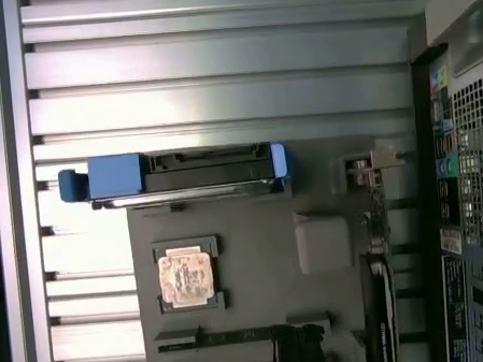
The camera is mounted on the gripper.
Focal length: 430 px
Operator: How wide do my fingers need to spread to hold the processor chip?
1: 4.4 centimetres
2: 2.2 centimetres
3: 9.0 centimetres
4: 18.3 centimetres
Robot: 1
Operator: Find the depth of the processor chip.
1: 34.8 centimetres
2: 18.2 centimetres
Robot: 1
